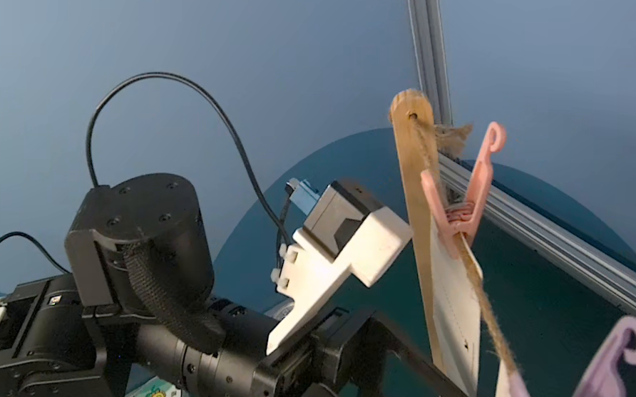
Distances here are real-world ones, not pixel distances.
How far is pixel column 35, row 332 located from pixel column 308, row 155?
=> 53.9 cm
Estimate how far pixel column 307, row 73 lies from pixel column 157, row 147 in the physical scene.
=> 24.2 cm
What's the range from the camera to pixel column 157, row 147?
=> 65.0 cm
Is it pixel column 3, row 102 or pixel column 307, row 73 that's farther from the camera?
=> pixel column 307, row 73
